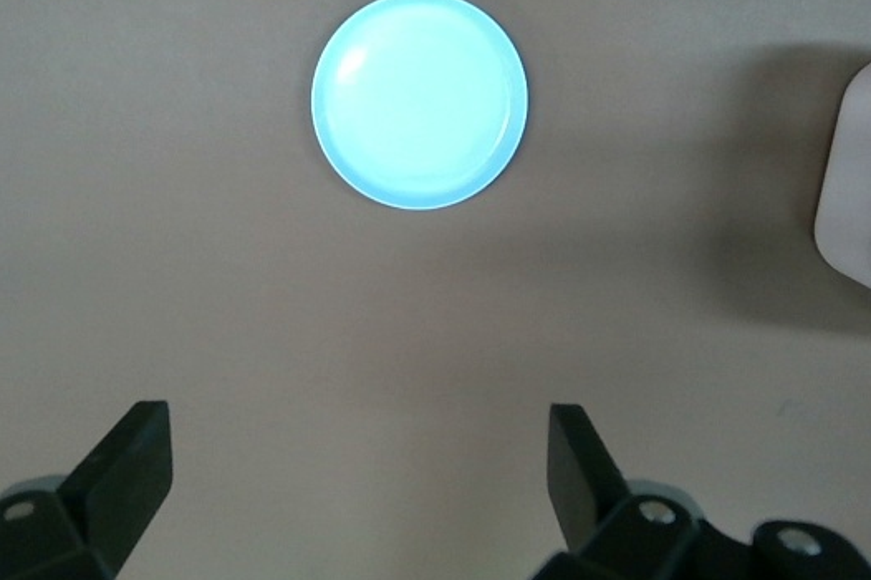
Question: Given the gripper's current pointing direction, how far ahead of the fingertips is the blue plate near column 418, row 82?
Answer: about 410 millimetres

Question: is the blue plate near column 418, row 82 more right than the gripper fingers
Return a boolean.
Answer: true

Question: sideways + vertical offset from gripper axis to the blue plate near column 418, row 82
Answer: right: 26 millimetres, up: 128 millimetres

